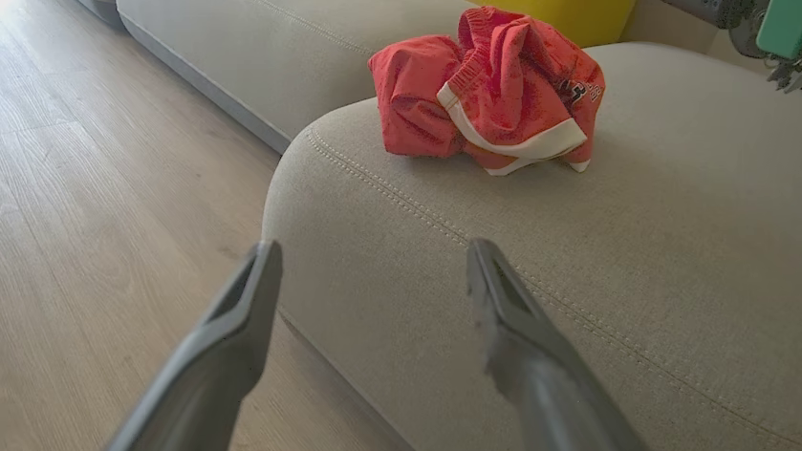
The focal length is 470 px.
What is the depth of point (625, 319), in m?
0.334
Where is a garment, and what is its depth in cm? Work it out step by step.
Location: (489, 96)
Edges: (369, 64), (596, 112)
Size in the image = √((596 − 369)² + (112 − 64)²) = 232 px
Actual size ≈ 21.3 cm
Depth = focal length × actual size / size in the image = 470 × 21.3 / 232 = 43.2 cm
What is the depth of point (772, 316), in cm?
33.7
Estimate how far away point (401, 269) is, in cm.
41.3
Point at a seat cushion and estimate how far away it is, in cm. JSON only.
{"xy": [689, 251], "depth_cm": 37.7}
